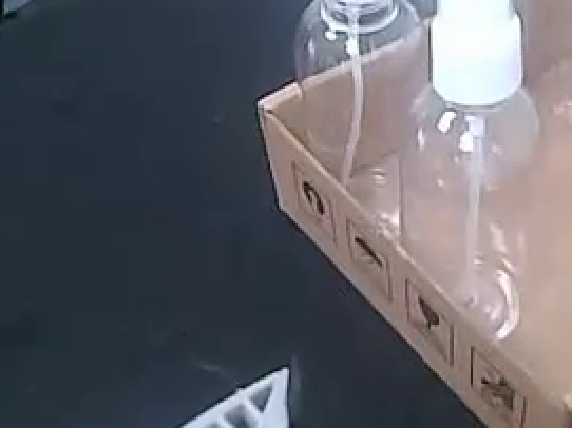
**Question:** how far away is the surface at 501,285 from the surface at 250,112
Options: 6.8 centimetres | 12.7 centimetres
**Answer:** 12.7 centimetres

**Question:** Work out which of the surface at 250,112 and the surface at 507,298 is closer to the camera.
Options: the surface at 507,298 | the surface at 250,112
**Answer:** the surface at 507,298

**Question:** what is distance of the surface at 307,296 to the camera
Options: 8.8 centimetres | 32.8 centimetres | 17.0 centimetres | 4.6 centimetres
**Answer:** 32.8 centimetres

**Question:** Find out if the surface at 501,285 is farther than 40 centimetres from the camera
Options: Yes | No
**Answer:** No

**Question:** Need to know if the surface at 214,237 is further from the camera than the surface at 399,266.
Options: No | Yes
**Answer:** Yes

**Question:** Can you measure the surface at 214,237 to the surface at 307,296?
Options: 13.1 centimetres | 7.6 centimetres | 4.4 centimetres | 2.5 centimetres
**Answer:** 4.4 centimetres

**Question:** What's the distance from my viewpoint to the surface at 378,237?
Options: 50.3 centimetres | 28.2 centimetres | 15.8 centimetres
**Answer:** 28.2 centimetres

